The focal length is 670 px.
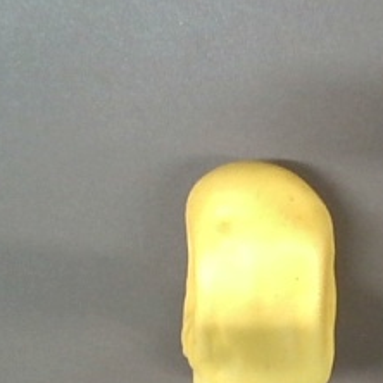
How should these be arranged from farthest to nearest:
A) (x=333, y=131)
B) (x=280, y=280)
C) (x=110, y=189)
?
(x=110, y=189) > (x=333, y=131) > (x=280, y=280)

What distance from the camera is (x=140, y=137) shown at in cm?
25.1

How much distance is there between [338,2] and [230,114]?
0.179 ft

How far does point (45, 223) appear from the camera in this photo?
26.5 centimetres

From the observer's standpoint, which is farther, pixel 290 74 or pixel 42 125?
pixel 42 125

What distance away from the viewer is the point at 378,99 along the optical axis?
0.752ft

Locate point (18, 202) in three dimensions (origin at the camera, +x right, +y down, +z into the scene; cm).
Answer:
(-6.3, 0.4, 26.6)

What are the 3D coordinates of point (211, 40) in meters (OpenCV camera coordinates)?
(0.008, -0.053, 0.240)

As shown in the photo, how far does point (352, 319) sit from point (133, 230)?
0.088m

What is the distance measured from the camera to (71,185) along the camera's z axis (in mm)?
260

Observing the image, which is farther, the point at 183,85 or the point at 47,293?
the point at 47,293

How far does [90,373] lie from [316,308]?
0.349 feet

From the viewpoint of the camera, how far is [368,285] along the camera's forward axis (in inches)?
9.48

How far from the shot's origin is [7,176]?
0.265 meters

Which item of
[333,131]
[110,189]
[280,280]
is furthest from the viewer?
[110,189]

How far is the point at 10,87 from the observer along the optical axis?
0.259 meters

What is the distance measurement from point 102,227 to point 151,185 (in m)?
0.025

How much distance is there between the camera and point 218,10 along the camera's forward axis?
9.35 inches

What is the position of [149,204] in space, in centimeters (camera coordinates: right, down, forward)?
(-1.5, 0.5, 25.4)

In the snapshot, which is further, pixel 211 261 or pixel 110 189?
pixel 110 189

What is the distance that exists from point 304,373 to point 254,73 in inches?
4.12

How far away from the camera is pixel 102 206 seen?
0.259m

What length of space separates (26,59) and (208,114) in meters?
0.067
